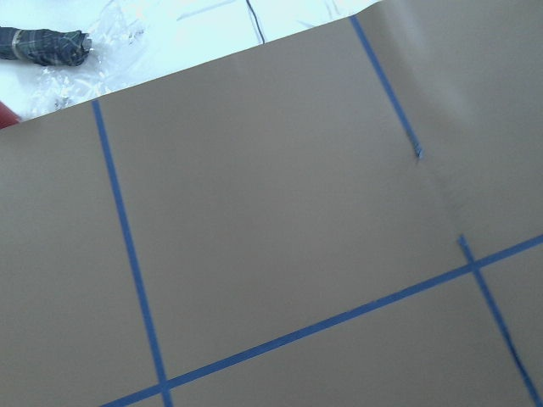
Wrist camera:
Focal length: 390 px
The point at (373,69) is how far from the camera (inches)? I'd say 22.4 in.
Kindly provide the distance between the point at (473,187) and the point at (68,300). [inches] It's about 21.0 in.
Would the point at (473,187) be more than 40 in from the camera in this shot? Nope.
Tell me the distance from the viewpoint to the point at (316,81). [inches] Roughly 22.2 in.
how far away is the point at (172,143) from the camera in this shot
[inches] I'd say 21.2 in.
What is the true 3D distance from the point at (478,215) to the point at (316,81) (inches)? Roughly 11.2 in in a straight line.
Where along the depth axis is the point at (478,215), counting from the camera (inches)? Maybe 20.0 in.
